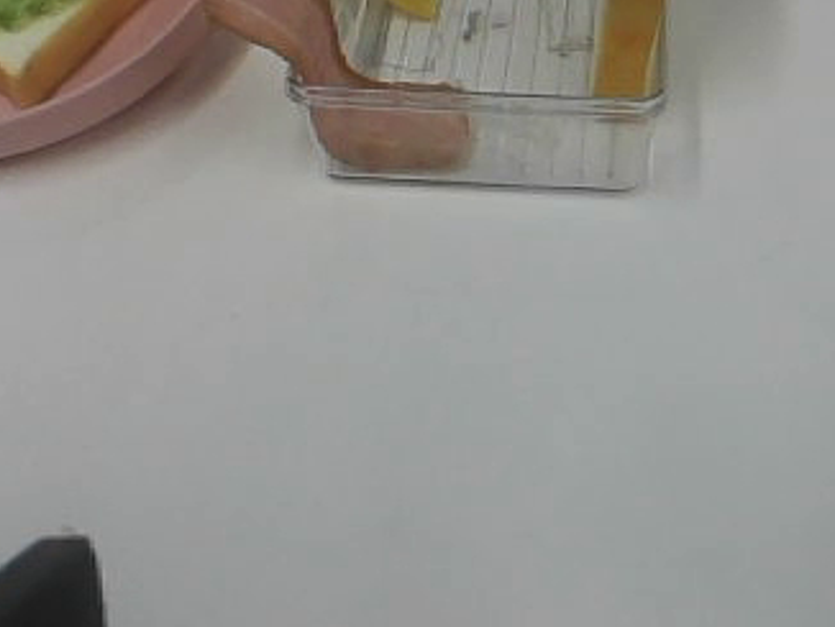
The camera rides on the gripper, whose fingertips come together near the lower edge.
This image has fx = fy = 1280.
Input: For alignment with the bread at pixel (24,65), what lateral step should the arm take?
Output: It's 16.4 centimeters to the left.
Input: The bread at pixel (24,65) — depth?
Output: 49.3 centimeters, roughly.
